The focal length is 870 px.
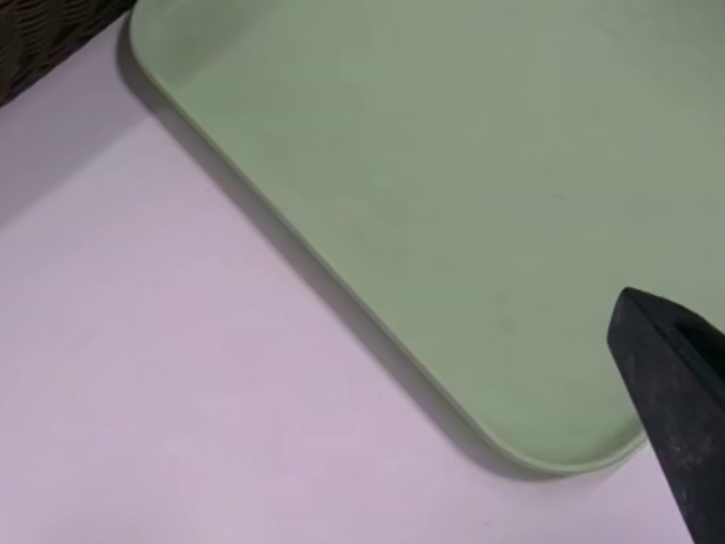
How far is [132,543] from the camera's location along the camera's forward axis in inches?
11.60

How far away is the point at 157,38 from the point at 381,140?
107 millimetres

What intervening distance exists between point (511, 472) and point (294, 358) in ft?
0.287

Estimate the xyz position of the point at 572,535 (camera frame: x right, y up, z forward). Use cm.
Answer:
(7.1, -9.1, 30.4)

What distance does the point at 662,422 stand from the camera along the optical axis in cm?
11.6

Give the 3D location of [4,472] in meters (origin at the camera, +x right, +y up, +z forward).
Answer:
(-0.133, -0.074, 0.302)

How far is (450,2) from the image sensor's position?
38.4cm

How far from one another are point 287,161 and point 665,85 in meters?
0.152

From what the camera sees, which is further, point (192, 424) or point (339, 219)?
point (339, 219)

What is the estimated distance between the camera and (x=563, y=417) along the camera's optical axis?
317 millimetres

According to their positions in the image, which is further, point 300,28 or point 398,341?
point 300,28

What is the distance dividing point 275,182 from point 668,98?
0.518 feet

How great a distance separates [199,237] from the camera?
34.2cm

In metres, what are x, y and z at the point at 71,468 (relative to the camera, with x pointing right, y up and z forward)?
(-0.107, -0.072, 0.304)

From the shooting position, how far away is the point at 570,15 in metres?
0.383

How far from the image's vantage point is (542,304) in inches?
13.13

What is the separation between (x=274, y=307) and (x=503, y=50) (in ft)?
0.473

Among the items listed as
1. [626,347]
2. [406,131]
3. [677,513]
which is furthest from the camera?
[406,131]

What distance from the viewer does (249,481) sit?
306 millimetres

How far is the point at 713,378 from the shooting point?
10.7cm

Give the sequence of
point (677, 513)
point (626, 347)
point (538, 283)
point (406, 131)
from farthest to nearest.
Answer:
point (406, 131)
point (538, 283)
point (677, 513)
point (626, 347)

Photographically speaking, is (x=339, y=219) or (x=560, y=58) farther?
(x=560, y=58)

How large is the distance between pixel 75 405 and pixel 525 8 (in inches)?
9.67
